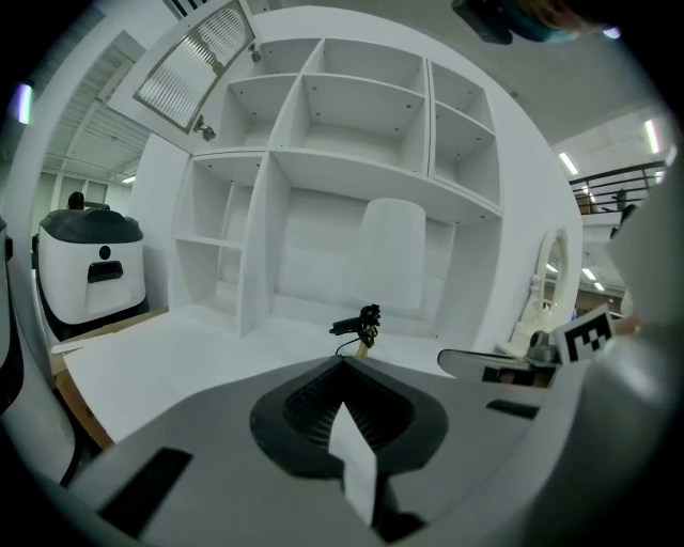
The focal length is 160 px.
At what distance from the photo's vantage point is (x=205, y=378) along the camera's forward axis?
23.5 centimetres

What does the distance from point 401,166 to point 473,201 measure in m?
0.303

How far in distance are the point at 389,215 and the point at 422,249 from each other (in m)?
0.082

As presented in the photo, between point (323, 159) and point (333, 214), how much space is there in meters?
0.250

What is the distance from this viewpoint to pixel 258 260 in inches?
17.32

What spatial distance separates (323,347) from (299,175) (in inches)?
21.80

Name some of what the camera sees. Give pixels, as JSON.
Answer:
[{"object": "bundled black cord", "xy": [362, 321]}]

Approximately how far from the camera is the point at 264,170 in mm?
349

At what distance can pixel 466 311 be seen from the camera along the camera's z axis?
491mm

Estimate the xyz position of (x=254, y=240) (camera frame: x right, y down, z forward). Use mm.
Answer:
(-233, -90, 400)

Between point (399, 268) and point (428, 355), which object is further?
point (428, 355)

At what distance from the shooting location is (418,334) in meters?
0.661

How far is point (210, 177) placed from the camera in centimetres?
43.2

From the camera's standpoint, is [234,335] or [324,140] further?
[324,140]

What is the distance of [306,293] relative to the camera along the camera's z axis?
0.637m

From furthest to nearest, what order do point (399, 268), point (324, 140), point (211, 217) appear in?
point (324, 140), point (211, 217), point (399, 268)

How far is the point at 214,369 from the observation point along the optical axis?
10.48 inches

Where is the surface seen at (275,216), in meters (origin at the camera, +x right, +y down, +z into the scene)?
(-0.216, -0.189, 0.490)
